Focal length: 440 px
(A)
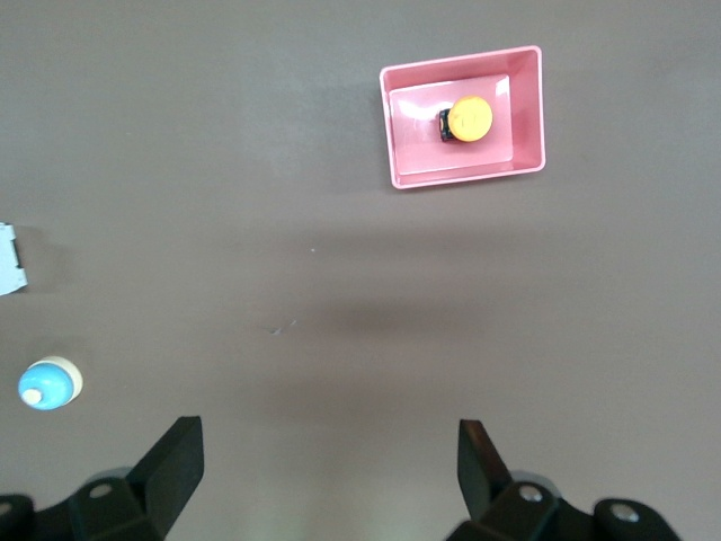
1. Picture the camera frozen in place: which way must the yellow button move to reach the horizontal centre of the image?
Left
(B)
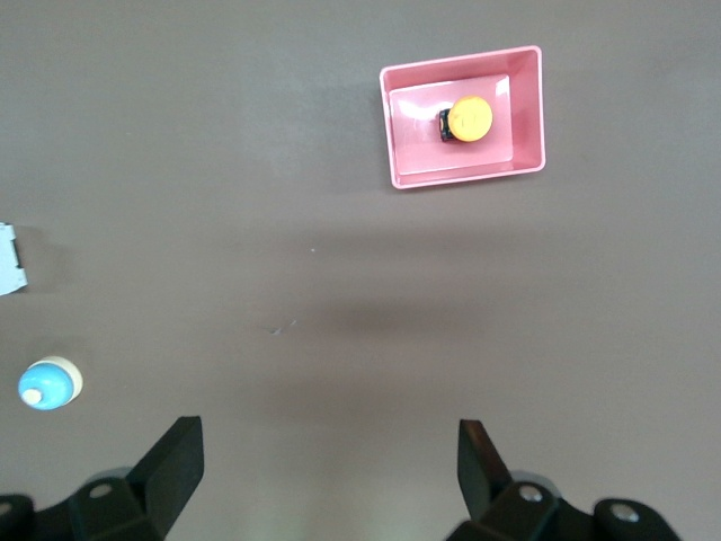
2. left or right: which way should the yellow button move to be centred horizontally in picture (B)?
Left
